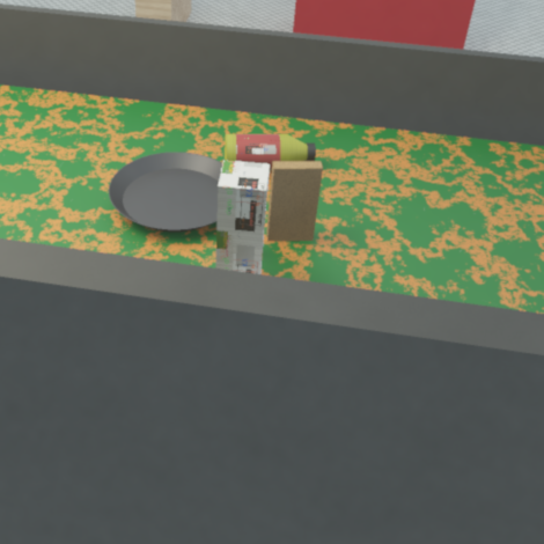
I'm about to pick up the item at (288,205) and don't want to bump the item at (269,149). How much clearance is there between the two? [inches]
6
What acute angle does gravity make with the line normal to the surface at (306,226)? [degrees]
90
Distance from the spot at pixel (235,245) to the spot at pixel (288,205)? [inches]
6
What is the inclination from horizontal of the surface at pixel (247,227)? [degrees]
90
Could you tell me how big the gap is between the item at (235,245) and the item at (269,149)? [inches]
9
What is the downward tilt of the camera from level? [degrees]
42
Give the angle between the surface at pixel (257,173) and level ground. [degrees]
0
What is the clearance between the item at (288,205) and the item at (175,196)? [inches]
2
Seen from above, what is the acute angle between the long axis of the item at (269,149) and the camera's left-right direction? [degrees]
5
